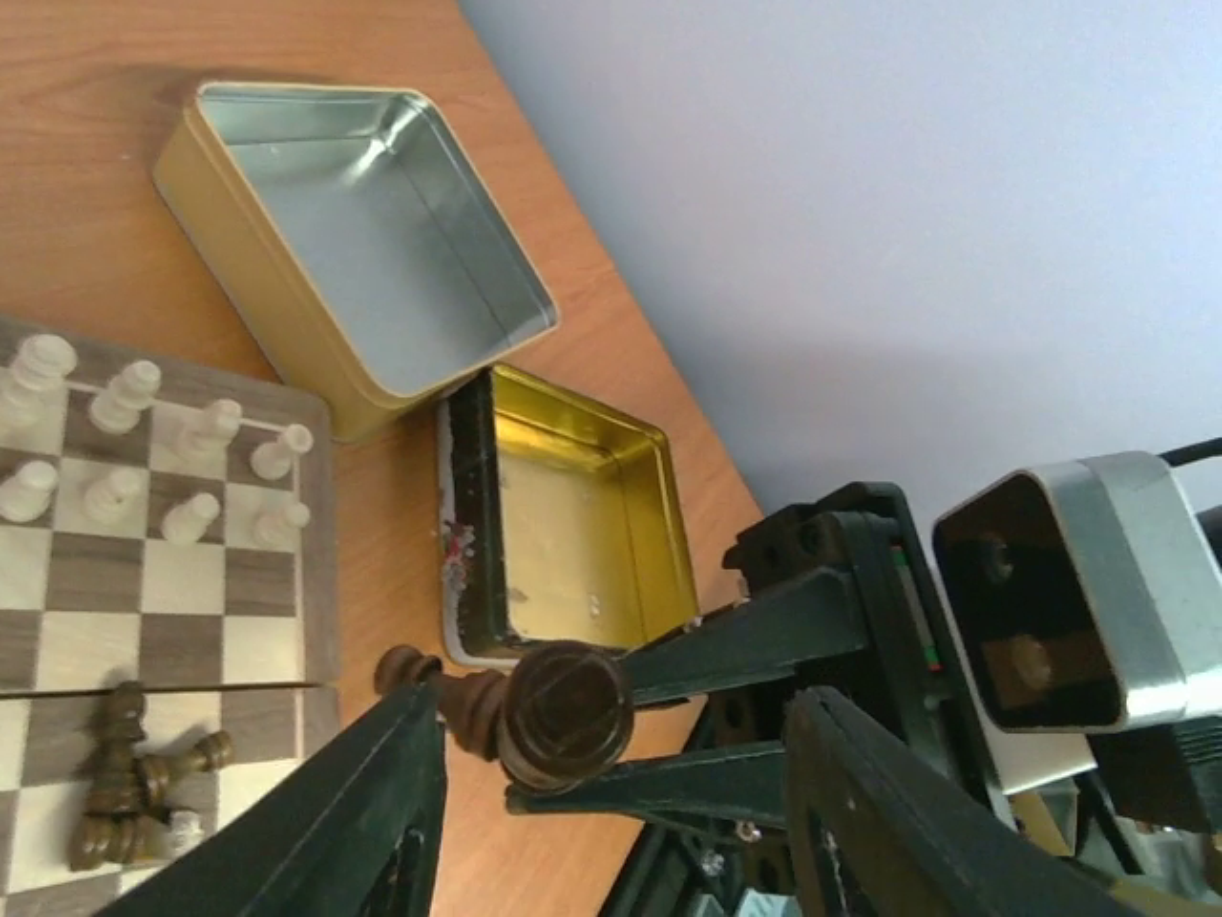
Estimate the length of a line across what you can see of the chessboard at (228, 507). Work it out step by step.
Physical size ≈ 11.3 cm
Opposite edges: (50, 507), (333, 507)
Apparent size = 333 - 50 = 283 px
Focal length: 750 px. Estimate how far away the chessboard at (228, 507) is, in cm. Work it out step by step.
Depth = focal length · physical size / apparent size = 750 · 11.3 / 283 = 29.9 cm
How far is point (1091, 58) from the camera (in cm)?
55.1
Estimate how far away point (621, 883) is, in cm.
43.6
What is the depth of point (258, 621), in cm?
31.2
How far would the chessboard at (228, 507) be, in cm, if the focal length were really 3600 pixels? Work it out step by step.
Depth = focal length · physical size / apparent size = 3600 · 11.3 / 283 = 143.7 cm
